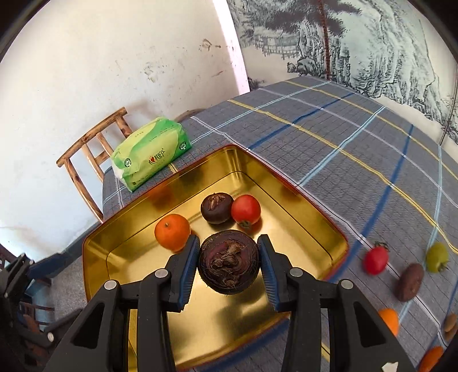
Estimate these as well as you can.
> For someone standing behind the camera and facing the same way, is the orange at <172, 231> to their left or right of the red tomato at <245, 209>?
Left.
> If this photo were rotated a full 360 degrees, would the orange at <172, 231> end up to the left or right of the red tomato at <245, 209>?
Left.
